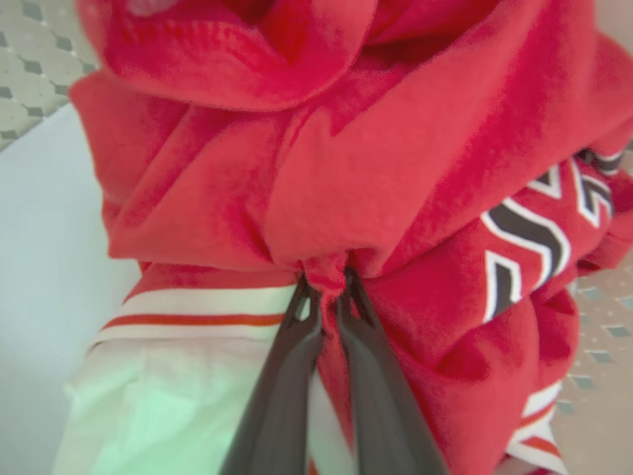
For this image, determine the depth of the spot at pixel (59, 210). 144 millimetres
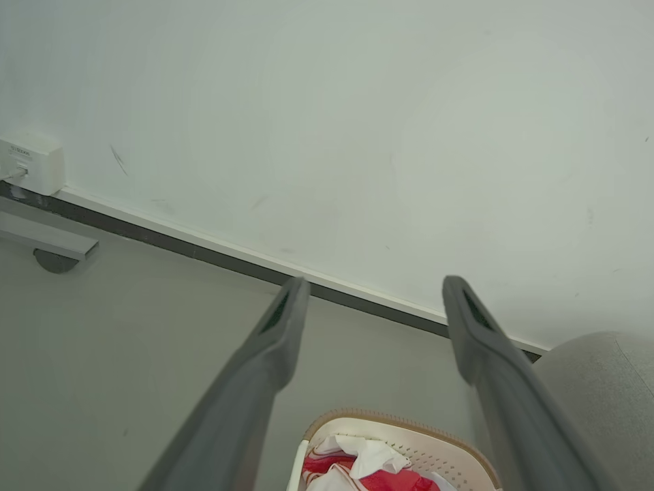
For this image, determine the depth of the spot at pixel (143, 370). 566 millimetres
